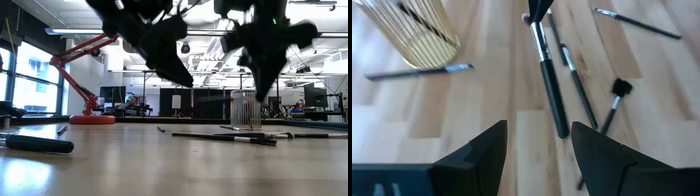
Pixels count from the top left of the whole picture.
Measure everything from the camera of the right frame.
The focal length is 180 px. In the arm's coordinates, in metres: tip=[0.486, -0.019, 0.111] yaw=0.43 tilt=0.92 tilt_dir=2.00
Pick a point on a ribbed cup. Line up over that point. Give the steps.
Ribbed cup: at (420, 29)
Where the gripper would land: (537, 164)
Offset right in the image ≈ -0.148 m
Offset up in the image ≈ 0.153 m
Image right, in the arm's axes = (cos(yaw), sin(yaw)) = (cos(0.43), sin(0.43)) = (0.909, 0.417)
Image up, in the arm's axes = (-sin(yaw), cos(yaw)) = (-0.417, 0.909)
Move = offset right × image right + offset up × image up = -0.148 × (0.909, 0.417) + 0.153 × (-0.417, 0.909) = (-0.198, 0.077) m
Goal = tip + move = (0.486, -0.019) + (-0.198, 0.077) = (0.288, 0.058) m
Length of the move = √((-0.198)² + 0.077²) = 0.212 m
Lined up before the move (within 0.02 m)? 0.212 ≥ 0.02, so no
